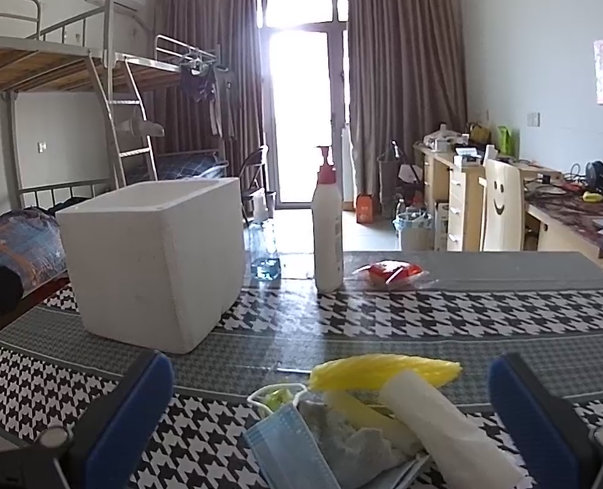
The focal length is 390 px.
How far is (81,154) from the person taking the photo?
2.950 m

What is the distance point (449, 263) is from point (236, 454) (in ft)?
1.539

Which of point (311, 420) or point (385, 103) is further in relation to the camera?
point (385, 103)

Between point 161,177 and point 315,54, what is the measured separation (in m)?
2.038

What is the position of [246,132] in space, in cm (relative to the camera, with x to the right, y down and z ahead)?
(-58.9, -117.3, 390.0)

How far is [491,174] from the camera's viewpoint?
1258mm

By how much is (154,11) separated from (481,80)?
3.619 meters

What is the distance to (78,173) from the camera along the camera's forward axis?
2920 mm

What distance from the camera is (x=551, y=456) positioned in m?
0.061

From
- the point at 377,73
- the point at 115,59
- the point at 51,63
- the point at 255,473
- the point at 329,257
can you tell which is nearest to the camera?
the point at 255,473

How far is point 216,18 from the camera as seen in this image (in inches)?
141.51

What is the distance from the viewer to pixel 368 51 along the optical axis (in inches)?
138.52

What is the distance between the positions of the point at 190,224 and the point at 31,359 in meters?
0.271

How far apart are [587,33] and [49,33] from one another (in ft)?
11.356

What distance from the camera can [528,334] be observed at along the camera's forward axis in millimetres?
378

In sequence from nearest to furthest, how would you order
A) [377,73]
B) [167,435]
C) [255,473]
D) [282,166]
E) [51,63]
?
[255,473] → [167,435] → [51,63] → [377,73] → [282,166]

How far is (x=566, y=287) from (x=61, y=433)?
23.99 inches

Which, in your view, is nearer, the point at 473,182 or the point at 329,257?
the point at 329,257

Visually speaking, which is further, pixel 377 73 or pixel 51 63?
pixel 377 73

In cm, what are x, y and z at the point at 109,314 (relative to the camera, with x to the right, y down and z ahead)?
(-22.7, 8.1, 40.8)

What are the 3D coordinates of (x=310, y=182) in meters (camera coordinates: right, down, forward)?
(0.099, -0.675, 4.162)

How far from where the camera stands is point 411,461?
0.220 meters

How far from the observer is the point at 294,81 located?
3868mm
